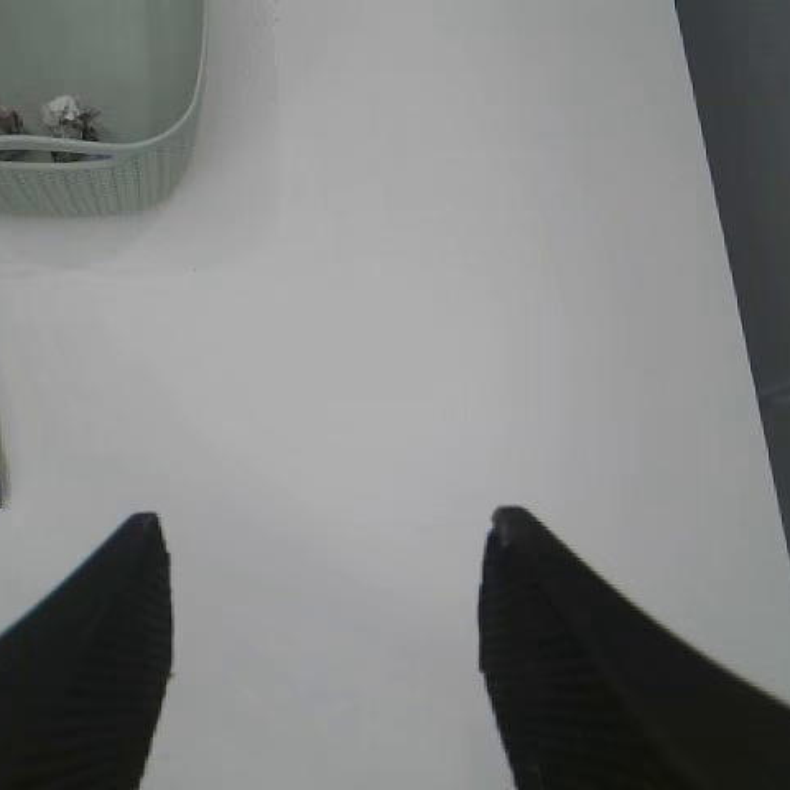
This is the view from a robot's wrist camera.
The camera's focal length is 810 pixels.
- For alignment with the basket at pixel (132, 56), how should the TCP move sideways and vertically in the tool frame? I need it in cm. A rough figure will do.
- 10 cm to the left / 4 cm up
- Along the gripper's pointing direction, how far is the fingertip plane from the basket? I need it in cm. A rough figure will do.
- 41 cm
